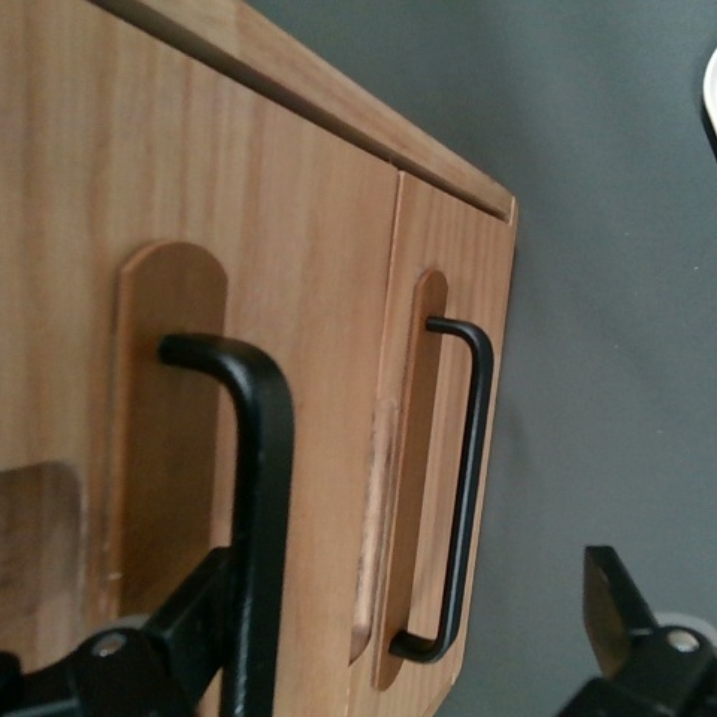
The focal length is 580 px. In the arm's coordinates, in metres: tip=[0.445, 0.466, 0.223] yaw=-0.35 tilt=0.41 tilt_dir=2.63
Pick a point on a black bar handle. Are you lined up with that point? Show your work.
Black bar handle: at (416, 649)
Going straight down, the gripper lands at: (580, 415)
Offset right in the picture ≈ -0.056 m
Offset up in the picture ≈ -0.099 m
Picture right, in the arm's axes = (cos(yaw), sin(yaw)) = (cos(-0.35), sin(-0.35)) = (0.939, -0.343)
Picture up, in the arm's axes = (-sin(yaw), cos(yaw)) = (0.343, 0.939)
Move = offset right × picture right + offset up × picture up = -0.056 × (0.939, -0.343) + (-0.099) × (0.343, 0.939) = (-0.087, -0.074) m
New position = tip + move = (0.445, 0.466) + (-0.087, -0.074) = (0.358, 0.392) m
Distance to move = √((-0.087)² + (-0.074)²) = 0.114 m
Lined up (within 0.02 m)? 0.114 ≥ 0.02, so no
